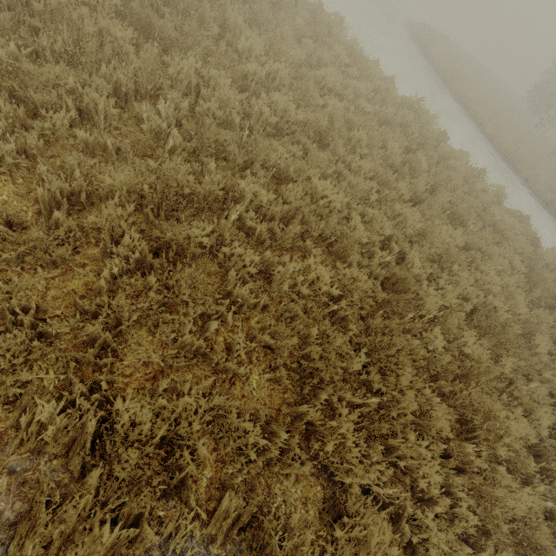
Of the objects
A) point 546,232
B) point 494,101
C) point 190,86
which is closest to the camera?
point 190,86

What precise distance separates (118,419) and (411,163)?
8.49m

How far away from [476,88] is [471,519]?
27381mm

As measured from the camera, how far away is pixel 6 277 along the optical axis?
253cm

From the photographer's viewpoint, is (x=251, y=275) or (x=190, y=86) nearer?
(x=251, y=275)

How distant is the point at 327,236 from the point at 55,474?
4.20 meters

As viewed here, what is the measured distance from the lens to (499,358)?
17.6 ft

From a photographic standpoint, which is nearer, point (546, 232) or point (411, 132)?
point (411, 132)

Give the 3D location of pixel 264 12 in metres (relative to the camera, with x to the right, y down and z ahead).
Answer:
(-0.33, -6.47, 6.77)

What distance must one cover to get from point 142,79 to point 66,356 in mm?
3827

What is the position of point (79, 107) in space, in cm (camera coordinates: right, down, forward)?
(-252, -217, 353)

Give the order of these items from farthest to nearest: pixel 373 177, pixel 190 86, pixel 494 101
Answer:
pixel 494 101 → pixel 373 177 → pixel 190 86

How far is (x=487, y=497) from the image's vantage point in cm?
364

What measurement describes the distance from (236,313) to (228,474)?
1.65 metres

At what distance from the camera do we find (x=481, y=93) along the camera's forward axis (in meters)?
19.3

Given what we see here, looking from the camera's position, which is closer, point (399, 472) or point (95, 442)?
point (95, 442)

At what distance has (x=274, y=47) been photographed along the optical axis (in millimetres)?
6879

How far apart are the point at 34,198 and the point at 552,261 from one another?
45.1 ft

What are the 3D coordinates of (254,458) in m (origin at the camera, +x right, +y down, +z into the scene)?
(-0.21, 1.62, 2.49)

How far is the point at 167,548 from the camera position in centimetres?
199

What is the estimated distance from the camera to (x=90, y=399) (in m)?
2.32

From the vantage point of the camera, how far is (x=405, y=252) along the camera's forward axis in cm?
563

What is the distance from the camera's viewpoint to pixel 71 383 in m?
2.27
